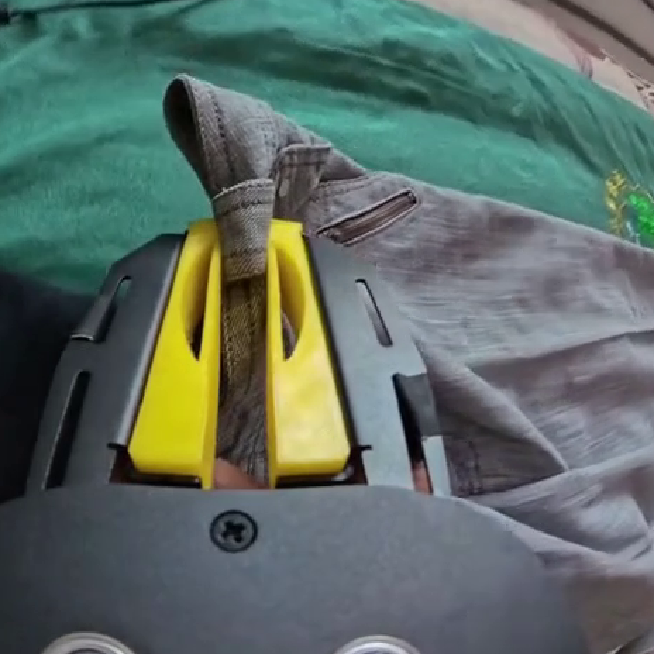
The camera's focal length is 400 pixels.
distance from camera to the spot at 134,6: 354 millimetres.
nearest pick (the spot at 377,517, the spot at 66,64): The spot at 377,517.
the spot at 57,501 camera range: 51 millimetres.
